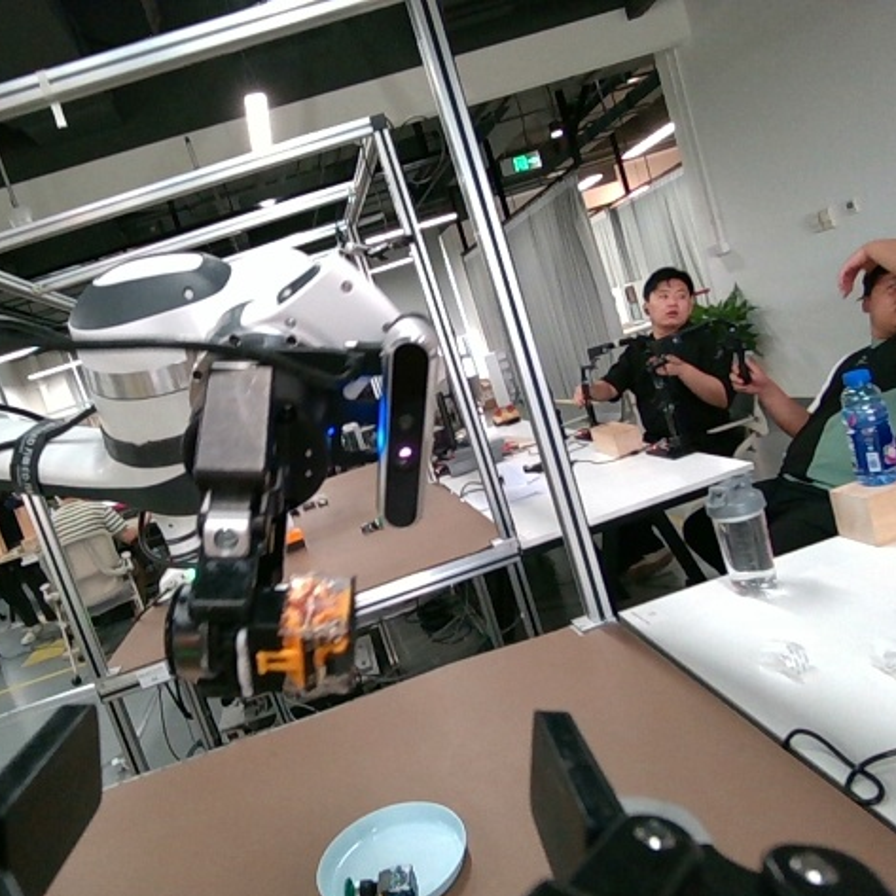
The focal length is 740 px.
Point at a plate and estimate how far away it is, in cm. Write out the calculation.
Location: (423, 834)
Opposite edges: (322, 855), (465, 855)
Size in the image = 465 - 322 = 143 px
True size ≈ 17.2 cm
Depth = focal length × true size / size in the image = 740 × 17.2 / 143 = 89.0 cm
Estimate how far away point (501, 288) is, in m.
1.274
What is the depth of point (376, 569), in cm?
215.4
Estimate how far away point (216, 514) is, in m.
0.379
